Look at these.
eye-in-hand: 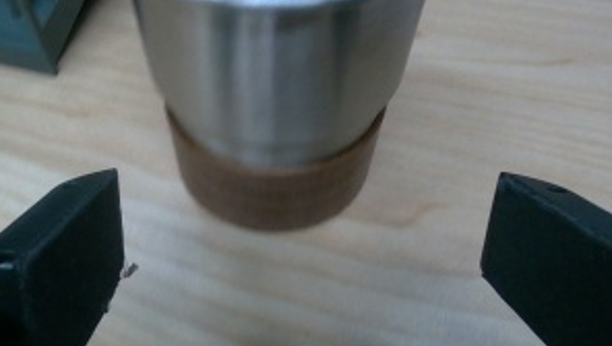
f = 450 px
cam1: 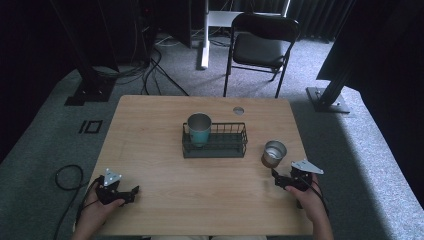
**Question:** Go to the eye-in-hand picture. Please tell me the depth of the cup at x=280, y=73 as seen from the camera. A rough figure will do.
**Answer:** 92 millimeters

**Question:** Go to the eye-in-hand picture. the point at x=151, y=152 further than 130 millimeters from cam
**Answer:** yes

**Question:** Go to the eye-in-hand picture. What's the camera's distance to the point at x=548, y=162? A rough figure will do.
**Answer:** 172 millimeters

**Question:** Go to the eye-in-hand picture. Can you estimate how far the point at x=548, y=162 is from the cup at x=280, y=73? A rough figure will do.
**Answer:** 123 millimeters

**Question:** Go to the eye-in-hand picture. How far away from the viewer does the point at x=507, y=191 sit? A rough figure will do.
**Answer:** 87 millimeters

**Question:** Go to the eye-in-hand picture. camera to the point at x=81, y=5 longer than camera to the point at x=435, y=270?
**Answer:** yes

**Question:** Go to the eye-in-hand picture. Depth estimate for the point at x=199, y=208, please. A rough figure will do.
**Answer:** 148 millimeters

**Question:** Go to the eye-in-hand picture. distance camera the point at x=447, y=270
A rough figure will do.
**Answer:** 142 millimeters

